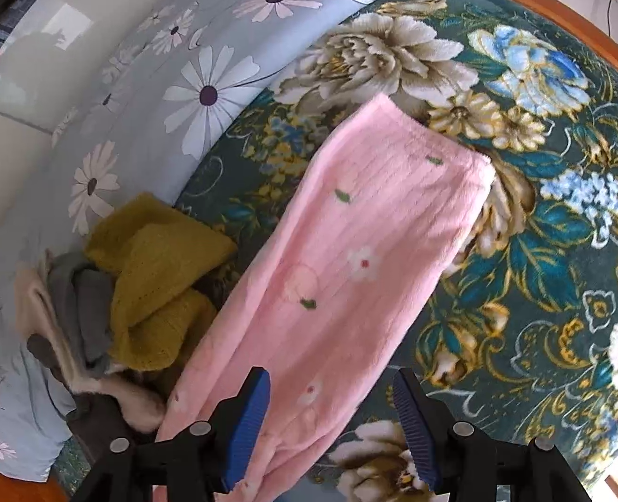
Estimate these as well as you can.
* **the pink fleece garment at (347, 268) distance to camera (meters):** 0.283
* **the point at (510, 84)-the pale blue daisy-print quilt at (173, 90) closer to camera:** point at (510, 84)
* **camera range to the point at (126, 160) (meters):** 0.380
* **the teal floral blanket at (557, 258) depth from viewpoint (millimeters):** 222
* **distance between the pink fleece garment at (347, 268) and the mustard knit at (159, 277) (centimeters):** 19.9
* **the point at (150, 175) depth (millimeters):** 366
